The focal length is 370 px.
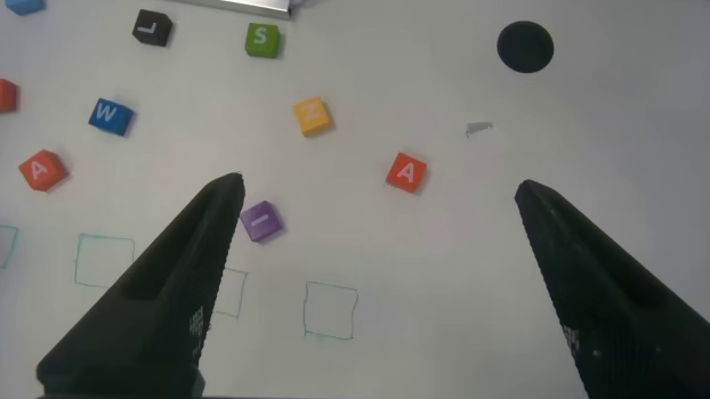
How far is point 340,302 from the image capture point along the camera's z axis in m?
0.353

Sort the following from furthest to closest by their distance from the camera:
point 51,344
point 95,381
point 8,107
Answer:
point 8,107 > point 51,344 > point 95,381

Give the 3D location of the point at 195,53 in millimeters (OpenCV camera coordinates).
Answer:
(-170, -157, 395)

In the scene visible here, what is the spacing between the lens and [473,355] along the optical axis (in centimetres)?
34.4

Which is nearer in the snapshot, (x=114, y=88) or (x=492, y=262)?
(x=492, y=262)

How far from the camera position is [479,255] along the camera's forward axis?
0.359m

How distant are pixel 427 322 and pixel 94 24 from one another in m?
0.473

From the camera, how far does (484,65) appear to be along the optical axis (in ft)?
1.280

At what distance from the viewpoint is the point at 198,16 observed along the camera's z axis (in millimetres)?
402

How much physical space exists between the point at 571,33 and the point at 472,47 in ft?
0.353

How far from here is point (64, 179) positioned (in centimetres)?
37.4

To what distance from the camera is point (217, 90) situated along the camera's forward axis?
388 millimetres

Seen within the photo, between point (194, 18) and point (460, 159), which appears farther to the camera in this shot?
point (194, 18)

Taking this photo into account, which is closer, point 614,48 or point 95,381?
point 95,381

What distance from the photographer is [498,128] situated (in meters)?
0.380

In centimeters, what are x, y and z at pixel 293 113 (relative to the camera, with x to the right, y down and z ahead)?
(-6.0, -8.5, 36.8)

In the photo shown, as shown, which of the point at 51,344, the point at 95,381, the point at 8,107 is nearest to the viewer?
the point at 95,381

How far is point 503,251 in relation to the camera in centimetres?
36.0

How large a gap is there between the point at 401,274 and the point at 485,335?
0.097 metres

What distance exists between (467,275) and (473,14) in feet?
0.906

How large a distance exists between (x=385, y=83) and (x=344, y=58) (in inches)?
2.03

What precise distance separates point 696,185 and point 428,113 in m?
0.275

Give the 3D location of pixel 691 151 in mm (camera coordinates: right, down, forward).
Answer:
(340, -49, 375)
